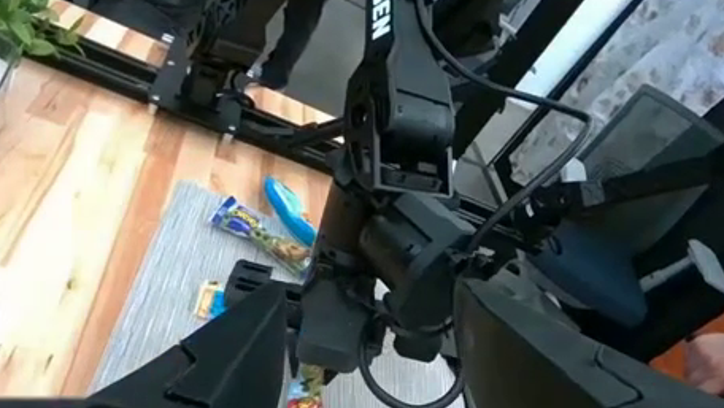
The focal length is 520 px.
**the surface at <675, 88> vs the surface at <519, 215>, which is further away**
That's the surface at <675, 88>.

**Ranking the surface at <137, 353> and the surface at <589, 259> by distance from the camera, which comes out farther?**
My answer is the surface at <589, 259>.

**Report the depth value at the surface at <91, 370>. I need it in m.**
0.40 m.

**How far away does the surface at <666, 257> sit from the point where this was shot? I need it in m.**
Somewhere near 2.25 m.

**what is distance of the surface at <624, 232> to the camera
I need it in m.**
The camera is 2.35 m from the surface at <624, 232>.

